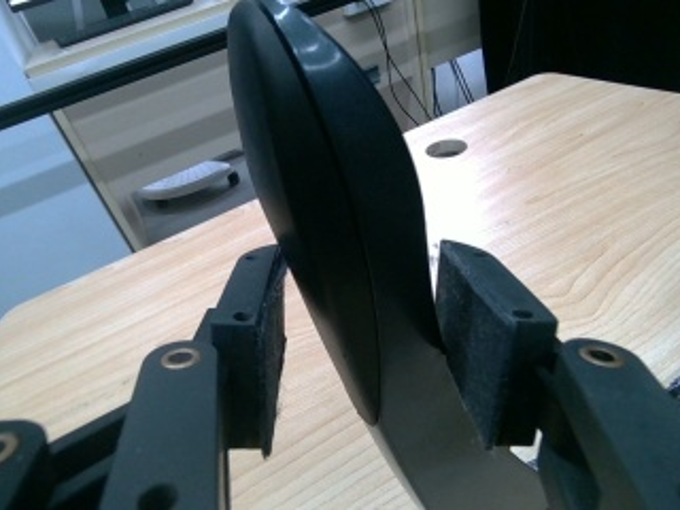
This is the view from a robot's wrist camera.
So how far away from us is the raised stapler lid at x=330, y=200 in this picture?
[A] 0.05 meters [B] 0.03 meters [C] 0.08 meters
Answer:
C
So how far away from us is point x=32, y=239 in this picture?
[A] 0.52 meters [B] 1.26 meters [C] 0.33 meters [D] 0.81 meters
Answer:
B
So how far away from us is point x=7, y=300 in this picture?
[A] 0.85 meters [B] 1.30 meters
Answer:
B
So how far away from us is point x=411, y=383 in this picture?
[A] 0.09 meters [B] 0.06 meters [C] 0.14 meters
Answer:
A
